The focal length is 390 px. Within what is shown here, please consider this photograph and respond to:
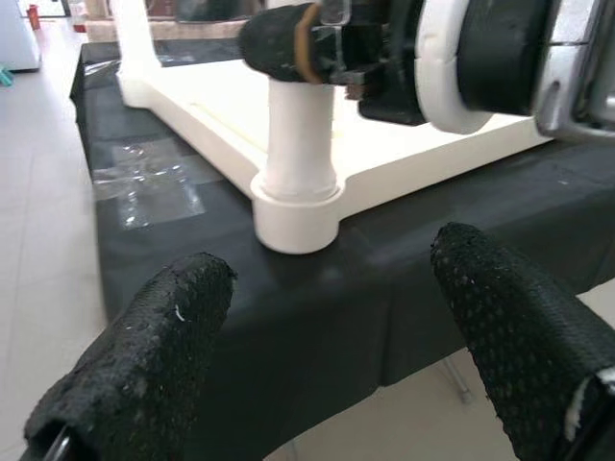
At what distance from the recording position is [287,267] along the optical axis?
0.751 feet

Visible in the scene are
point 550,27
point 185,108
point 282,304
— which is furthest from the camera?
point 185,108

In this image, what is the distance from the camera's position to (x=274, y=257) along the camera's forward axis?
236 millimetres

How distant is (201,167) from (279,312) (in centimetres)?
16.9

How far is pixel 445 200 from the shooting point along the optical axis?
0.976 ft

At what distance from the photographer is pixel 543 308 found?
6.4 centimetres

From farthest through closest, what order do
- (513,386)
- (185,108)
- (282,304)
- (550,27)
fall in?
(185,108) > (282,304) > (550,27) > (513,386)

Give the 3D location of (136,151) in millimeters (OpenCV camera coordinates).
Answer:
(-158, -70, 354)

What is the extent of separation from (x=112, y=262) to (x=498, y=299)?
21.5 centimetres

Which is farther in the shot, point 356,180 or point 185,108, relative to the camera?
point 185,108

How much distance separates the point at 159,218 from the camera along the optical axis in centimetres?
26.3

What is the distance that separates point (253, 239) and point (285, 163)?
57 millimetres

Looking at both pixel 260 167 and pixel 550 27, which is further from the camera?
pixel 260 167

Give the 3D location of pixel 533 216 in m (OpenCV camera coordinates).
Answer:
(0.166, -0.008, 0.288)

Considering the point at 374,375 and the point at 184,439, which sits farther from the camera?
the point at 374,375

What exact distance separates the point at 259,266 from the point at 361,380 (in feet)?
0.369

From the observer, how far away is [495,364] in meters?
0.072

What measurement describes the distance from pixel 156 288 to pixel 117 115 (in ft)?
1.426

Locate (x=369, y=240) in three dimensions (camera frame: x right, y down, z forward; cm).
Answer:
(3.8, 0.8, 25.1)

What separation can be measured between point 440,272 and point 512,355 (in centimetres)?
2.9

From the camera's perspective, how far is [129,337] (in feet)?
0.202

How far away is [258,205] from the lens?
23.5 centimetres

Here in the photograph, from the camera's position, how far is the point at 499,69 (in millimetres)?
106
